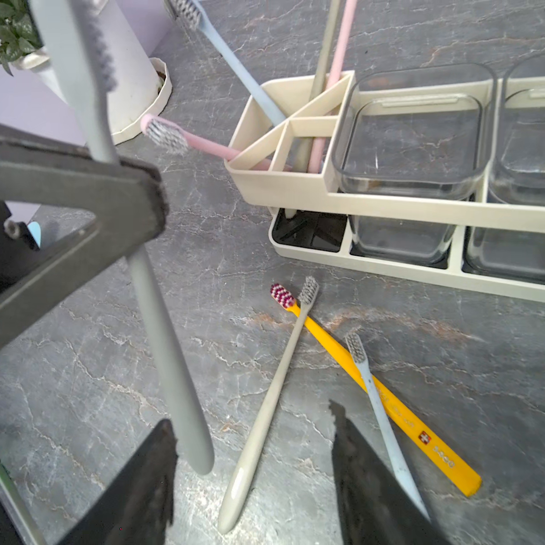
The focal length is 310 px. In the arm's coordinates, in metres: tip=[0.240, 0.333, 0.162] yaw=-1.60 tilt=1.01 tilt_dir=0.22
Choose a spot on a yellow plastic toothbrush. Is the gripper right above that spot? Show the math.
Yellow plastic toothbrush: pixel (447, 460)
Where the gripper would land: (332, 442)
Gap right in the image ≈ 0.068 m
Gap up in the image ≈ -0.009 m
Image right, in the arm's axes = (cos(yaw), sin(yaw)) = (cos(-1.60), sin(-1.60)) = (-0.029, -1.000)
Image up, in the arm's axes = (-sin(yaw), cos(yaw)) = (1.000, -0.029)
Move = gap right * image right + gap up * image up = 0.068 * (-0.029, -1.000) + (-0.009) * (1.000, -0.029) = (-0.011, -0.068) m
Target = tip + move = (0.240, 0.333) + (-0.011, -0.068) = (0.229, 0.265) m
Length of the move = sqrt((-0.011)^2 + (-0.068)^2) = 0.069 m
Lined up (within 0.02 m)? 0.069 >= 0.02, so no
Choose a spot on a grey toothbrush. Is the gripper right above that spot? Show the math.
Grey toothbrush: pixel (354, 341)
Where the gripper would land: (332, 442)
Gap right in the image ≈ 0.025 m
Gap up in the image ≈ 0.062 m
Image right, in the arm's axes = (cos(yaw), sin(yaw)) = (cos(-1.60), sin(-1.60)) = (-0.029, -1.000)
Image up, in the arm's axes = (-sin(yaw), cos(yaw)) = (1.000, -0.029)
Move = gap right * image right + gap up * image up = 0.025 * (-0.029, -1.000) + 0.062 * (1.000, -0.029) = (0.061, -0.027) m
Target = tip + move = (0.240, 0.333) + (0.061, -0.027) = (0.301, 0.306) m
Length of the move = sqrt(0.061^2 + (-0.027)^2) = 0.067 m
Lined up (within 0.02 m)? 0.067 >= 0.02, so no
